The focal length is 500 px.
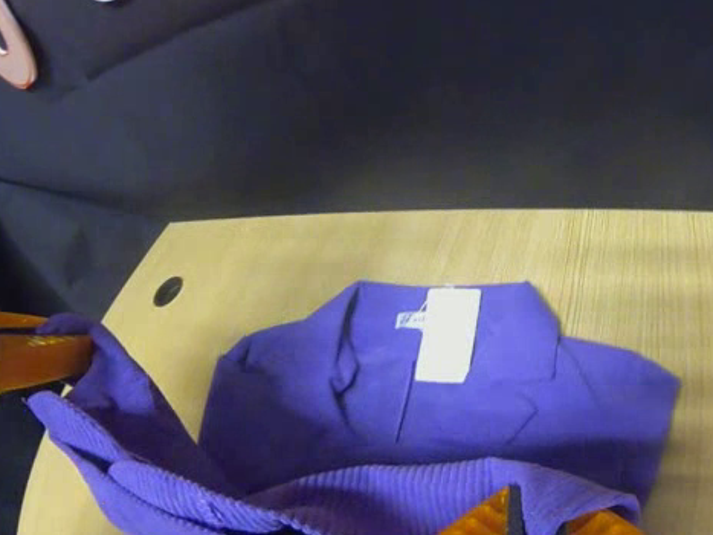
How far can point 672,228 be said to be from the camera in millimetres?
368

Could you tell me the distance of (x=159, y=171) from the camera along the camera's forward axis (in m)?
0.586

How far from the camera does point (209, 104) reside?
425 millimetres

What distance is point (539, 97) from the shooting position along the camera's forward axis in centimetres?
30.2

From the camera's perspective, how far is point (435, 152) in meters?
0.403

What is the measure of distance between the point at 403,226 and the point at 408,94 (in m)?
0.203

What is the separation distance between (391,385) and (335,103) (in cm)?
25.8

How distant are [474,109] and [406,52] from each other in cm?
7.2

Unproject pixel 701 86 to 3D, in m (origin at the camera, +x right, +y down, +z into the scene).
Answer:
(0.205, -0.137, 0.233)

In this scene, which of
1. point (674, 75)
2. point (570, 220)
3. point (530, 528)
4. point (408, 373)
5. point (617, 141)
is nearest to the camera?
point (530, 528)

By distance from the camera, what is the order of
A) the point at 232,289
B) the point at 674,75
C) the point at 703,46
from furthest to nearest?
the point at 232,289 > the point at 674,75 > the point at 703,46

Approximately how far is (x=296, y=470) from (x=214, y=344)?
221 millimetres

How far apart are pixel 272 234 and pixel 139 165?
0.212 m

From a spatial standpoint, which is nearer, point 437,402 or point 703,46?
point 703,46

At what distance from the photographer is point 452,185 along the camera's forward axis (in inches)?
17.63

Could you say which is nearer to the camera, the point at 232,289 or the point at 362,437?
the point at 362,437

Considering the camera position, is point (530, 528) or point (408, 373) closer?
point (530, 528)

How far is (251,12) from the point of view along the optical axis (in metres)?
0.304

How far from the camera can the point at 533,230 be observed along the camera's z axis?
438mm

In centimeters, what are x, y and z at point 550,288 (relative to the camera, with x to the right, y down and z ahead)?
(16.1, 1.9, 38.6)

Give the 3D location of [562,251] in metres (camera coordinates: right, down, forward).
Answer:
(0.181, -0.017, 0.406)

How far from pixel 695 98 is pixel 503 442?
294 mm

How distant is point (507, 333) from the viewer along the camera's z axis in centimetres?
35.4
